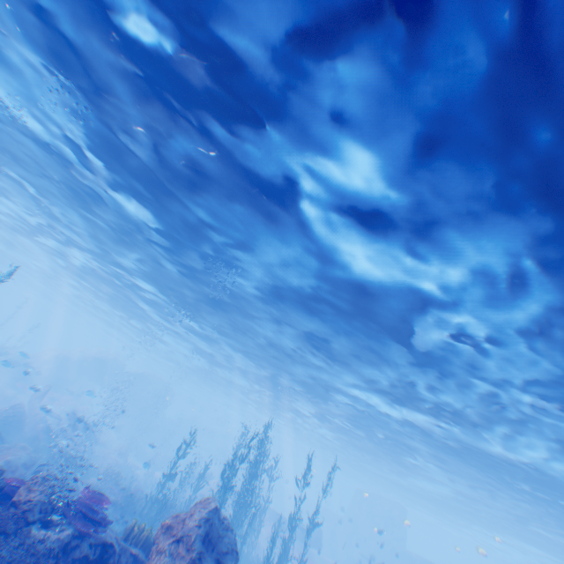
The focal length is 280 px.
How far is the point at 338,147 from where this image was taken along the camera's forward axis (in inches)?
279

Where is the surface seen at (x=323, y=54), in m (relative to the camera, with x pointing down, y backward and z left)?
(-4.65, -5.76, -0.85)

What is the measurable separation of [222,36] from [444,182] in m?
6.06

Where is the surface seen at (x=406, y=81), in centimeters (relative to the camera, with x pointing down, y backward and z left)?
(-391, -550, -243)

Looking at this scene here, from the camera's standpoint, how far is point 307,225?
9.57 meters

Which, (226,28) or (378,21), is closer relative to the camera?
(378,21)

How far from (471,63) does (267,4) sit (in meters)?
4.00

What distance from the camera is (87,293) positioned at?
3438 centimetres

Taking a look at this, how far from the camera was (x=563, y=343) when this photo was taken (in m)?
8.59

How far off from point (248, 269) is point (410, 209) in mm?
7881

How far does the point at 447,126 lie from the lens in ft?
18.9

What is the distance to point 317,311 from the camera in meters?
13.6

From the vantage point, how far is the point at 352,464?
45.0 meters

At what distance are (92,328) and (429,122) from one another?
7128 centimetres

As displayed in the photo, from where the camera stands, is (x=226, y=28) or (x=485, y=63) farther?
(x=226, y=28)

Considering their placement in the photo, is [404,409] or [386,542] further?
[386,542]

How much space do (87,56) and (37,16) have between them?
1571 mm

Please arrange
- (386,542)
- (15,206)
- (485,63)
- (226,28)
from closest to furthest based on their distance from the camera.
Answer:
(485,63)
(226,28)
(15,206)
(386,542)

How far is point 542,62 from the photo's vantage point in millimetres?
4555

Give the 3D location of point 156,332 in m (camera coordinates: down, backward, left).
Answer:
(6.14, -34.19, 15.22)

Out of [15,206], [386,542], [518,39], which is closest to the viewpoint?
[518,39]

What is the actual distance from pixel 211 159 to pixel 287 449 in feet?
263

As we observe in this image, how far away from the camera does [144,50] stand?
24.3ft
